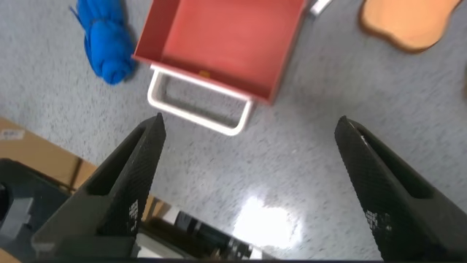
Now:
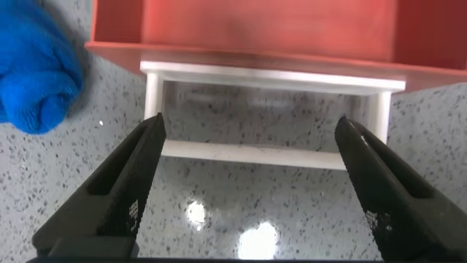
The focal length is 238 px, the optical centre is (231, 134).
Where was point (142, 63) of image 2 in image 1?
[151, 66]
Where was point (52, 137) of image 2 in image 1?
[116, 88]
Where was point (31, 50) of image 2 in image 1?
[115, 52]
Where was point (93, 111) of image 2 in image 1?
[135, 81]
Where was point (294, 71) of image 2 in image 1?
[204, 82]
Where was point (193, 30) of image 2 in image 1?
[187, 53]
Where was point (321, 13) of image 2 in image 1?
[249, 57]
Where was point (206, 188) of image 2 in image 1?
[171, 129]
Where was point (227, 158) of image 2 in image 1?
[175, 113]
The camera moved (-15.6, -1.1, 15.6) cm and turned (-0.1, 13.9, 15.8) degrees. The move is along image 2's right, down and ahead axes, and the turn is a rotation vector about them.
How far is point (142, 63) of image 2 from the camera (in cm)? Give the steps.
Same point in image 1: (151, 66)
Lens distortion: small
With the camera's turn undone = (151, 66) rotated by (0.1, -13.9, -15.8) degrees = (61, 93)
Parallax in x = 61 - 142 = -81 px
Pixels from centre = 61 - 231 = -170 px
Depth = (focal length * move right - pixels from centre * move ahead) / parallax = (238 * (-15.6) - (-170) * 15.6) / (-81) = (-3712.8 - (-2652)) / (-81) = -1060.8 / (-81) = 13.1 cm
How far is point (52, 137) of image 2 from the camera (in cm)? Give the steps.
Same point in image 1: (116, 88)
Lens distortion: small
With the camera's turn undone = (116, 88) rotated by (0.1, -13.9, -15.8) degrees = (24, 127)
Parallax in x = 24 - 52 = -28 px
Pixels from centre = 24 - 231 = -207 px
Depth = (focal length * move right - pixels from centre * move ahead) / parallax = (238 * (-15.6) - (-207) * 15.6) / (-28) = (-3712.8 - (-3229.2)) / (-28) = -483.6 / (-28) = 17.3 cm
